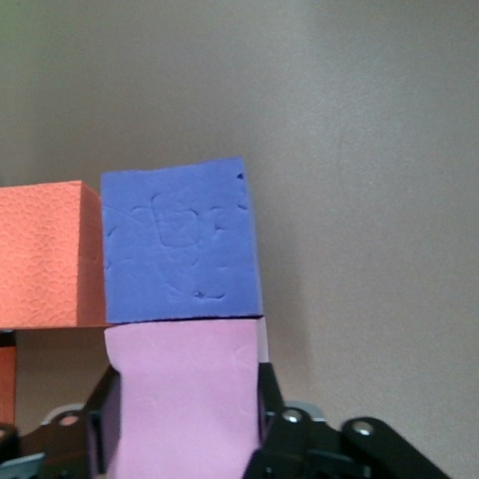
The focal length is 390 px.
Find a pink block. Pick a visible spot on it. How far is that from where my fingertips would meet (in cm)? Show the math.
Where the fingertips would meet: at (191, 381), depth ≈ 16.4 cm
Pink block: at (189, 371), depth ≈ 13.8 cm
Ahead = object depth − fingertip depth = 13.8 − 16.4 = -2.6 cm
Right of the fingertips ≈ 0.1 cm
Down from the fingertips ≈ -1.3 cm
Total distance = √(ahead² + right² + down²) = √((-2.6)² + 0.1² + (-1.3)²) = 2.9 cm
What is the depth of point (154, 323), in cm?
14.2
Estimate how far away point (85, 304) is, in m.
0.154
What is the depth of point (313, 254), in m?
0.200
